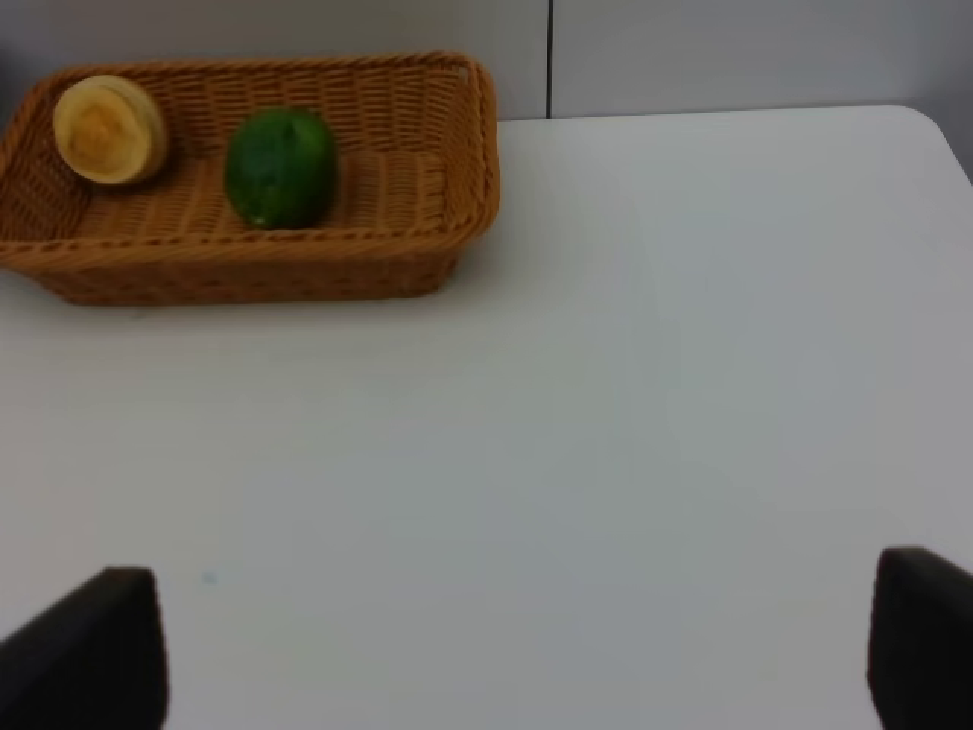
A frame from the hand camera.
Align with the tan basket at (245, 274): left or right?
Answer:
left
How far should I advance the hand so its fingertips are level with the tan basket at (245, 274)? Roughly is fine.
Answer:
roughly 40 cm
